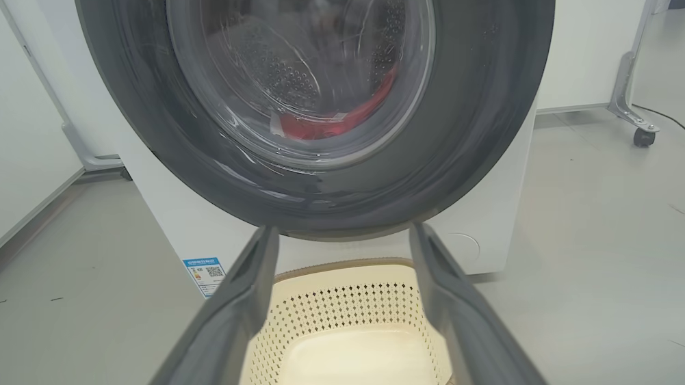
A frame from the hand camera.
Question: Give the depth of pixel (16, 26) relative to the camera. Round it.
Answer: ~37 inches

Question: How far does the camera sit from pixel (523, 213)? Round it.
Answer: ~31 inches

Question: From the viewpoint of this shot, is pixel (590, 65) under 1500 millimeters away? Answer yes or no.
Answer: yes

